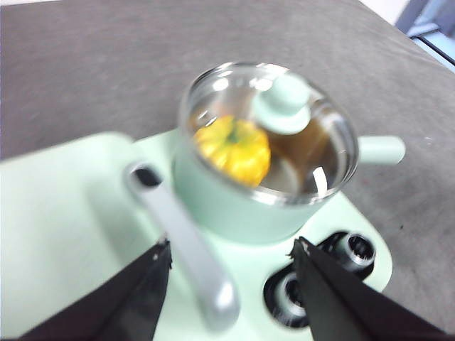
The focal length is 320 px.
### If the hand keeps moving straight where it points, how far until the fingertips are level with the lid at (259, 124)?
15.5 centimeters

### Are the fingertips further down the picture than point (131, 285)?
no

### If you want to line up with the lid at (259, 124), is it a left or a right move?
right

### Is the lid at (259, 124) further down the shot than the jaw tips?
no

